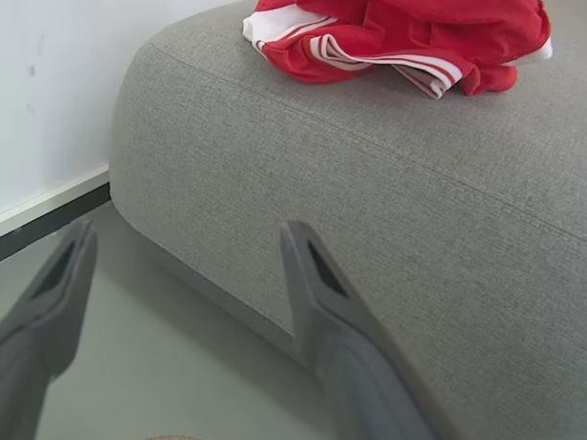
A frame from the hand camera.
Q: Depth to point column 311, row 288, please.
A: 3.8 inches
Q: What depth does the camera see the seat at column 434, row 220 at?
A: 14.9 inches
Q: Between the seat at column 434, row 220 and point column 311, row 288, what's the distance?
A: 11.8 inches
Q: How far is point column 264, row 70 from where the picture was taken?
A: 16.8 inches
